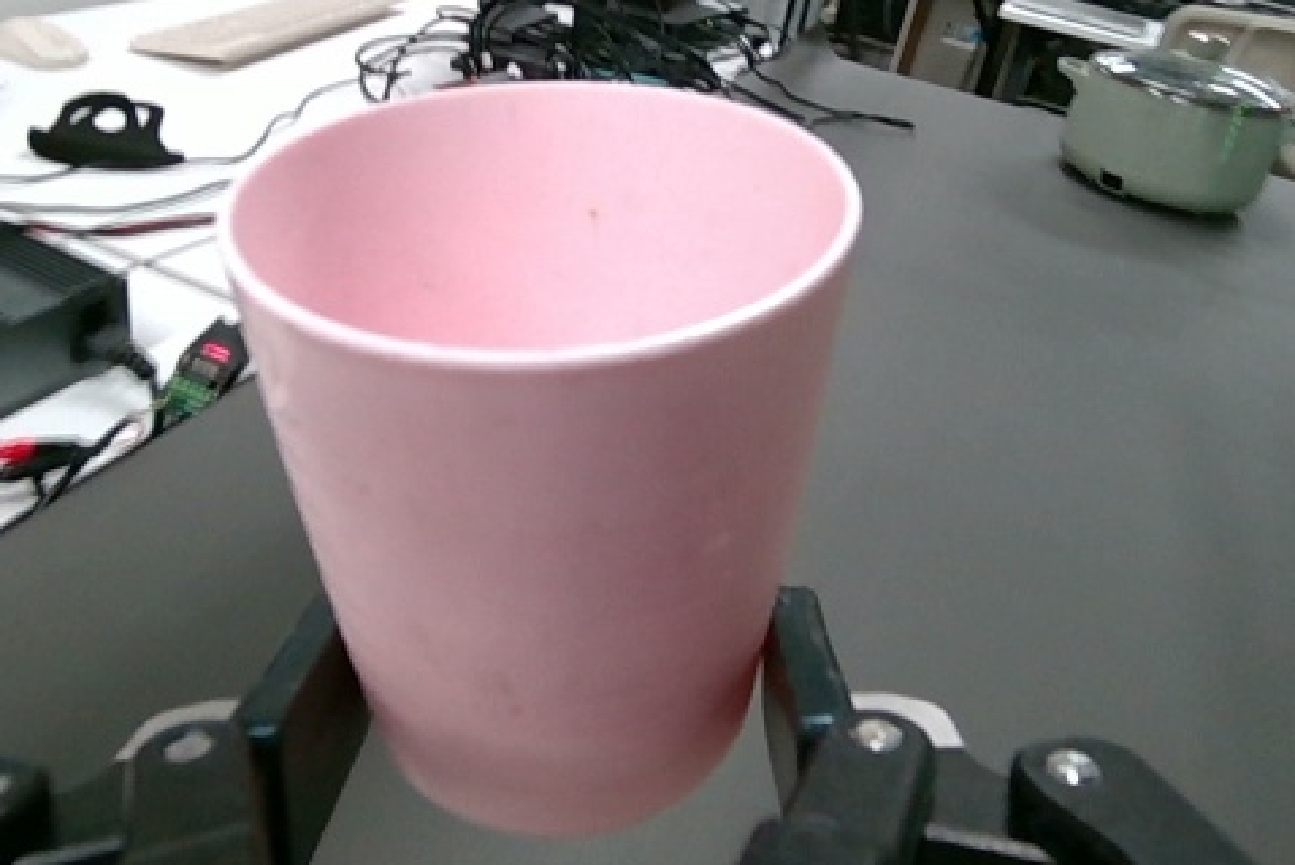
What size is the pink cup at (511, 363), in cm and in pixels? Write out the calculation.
Actual span ≈ 9.7 cm
Edge pixels: (424, 793), (568, 86)
Span in the image = √((568 − 424)² + (793 − 86)²) = 722 px
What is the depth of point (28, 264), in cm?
61.2
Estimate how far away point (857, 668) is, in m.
0.510
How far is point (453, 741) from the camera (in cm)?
12.3
